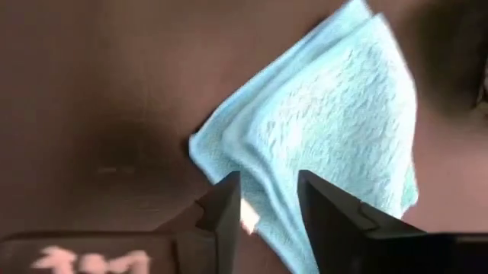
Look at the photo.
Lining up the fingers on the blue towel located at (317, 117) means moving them 3.5 centimeters to the right and 1.3 centimeters up.
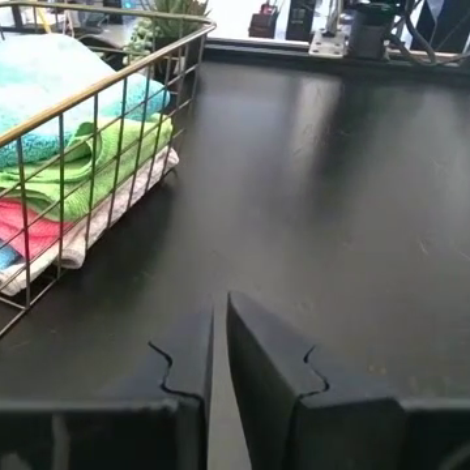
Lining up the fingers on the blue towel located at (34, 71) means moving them 12.0 centimeters to the left and 6.6 centimeters up.
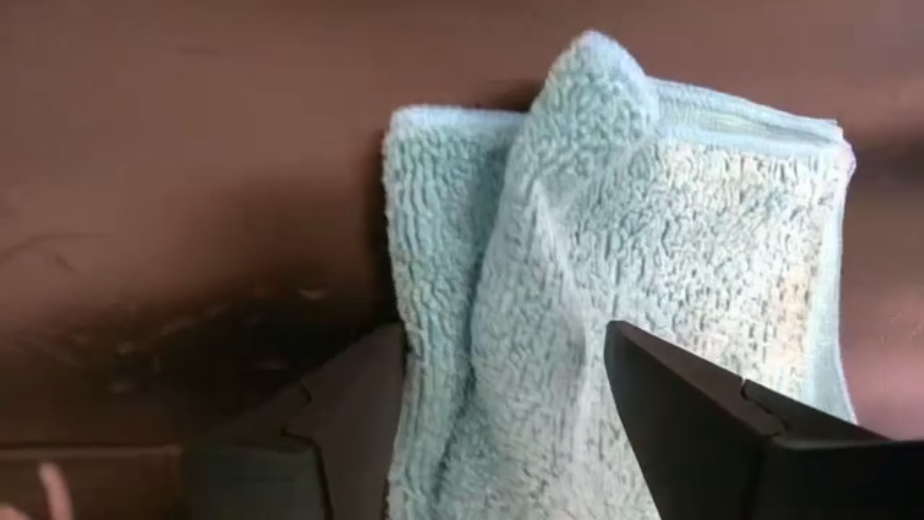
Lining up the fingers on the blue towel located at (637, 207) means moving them 3.5 centimeters to the right and 2.8 centimeters up.
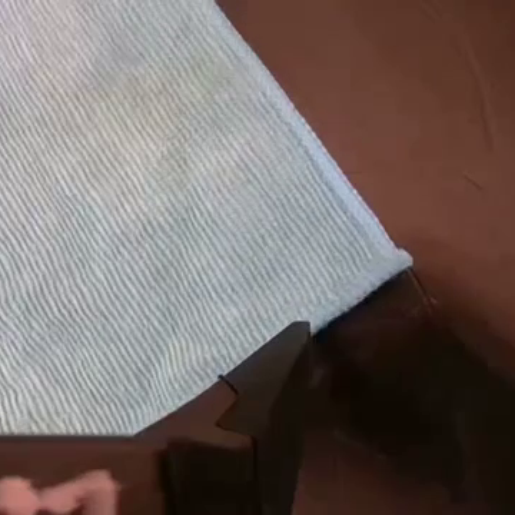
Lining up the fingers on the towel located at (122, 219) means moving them 6.8 centimeters to the left and 2.1 centimeters up.
